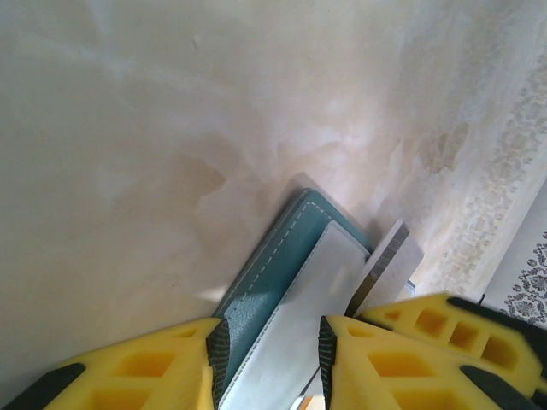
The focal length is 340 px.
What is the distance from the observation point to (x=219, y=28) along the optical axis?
5.9 cm

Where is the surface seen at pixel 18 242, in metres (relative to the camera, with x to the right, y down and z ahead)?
(-0.038, 0.005, 0.051)

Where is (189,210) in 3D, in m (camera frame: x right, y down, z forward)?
(-0.017, 0.001, 0.071)

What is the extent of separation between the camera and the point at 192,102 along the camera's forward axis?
6.1cm

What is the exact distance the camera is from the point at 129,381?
0.058 m

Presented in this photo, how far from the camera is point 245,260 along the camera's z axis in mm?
91

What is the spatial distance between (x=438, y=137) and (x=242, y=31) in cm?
12.3

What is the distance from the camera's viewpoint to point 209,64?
0.061m

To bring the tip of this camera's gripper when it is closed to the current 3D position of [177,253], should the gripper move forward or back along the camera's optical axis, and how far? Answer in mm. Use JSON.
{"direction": "back", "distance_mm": 20}

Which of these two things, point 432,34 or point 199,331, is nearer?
point 199,331

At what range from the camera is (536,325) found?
0.118 meters

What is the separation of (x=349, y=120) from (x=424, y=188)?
90 millimetres

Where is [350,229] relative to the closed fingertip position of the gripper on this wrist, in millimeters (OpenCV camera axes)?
(29, -27, 26)

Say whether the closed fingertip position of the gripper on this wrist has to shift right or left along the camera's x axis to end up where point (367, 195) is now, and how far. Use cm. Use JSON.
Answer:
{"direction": "right", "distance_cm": 3.7}

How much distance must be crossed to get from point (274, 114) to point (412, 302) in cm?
10.3

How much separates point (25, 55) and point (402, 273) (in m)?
0.158

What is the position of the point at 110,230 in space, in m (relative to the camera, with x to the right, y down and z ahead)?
(-0.028, 0.004, 0.060)

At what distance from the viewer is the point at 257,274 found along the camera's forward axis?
93 millimetres

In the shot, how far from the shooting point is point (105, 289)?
6.5 cm

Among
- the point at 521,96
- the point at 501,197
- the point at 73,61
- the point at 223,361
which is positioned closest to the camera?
the point at 73,61

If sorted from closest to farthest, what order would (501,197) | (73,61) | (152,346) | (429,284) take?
(73,61), (152,346), (429,284), (501,197)

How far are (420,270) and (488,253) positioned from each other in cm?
30.1

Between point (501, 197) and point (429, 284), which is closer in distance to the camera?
point (429, 284)

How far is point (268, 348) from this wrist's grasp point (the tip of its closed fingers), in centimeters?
1.5

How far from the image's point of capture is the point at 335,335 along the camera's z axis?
0.251 ft

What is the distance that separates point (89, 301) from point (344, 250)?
0.273 feet

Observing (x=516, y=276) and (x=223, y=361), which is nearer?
(x=223, y=361)
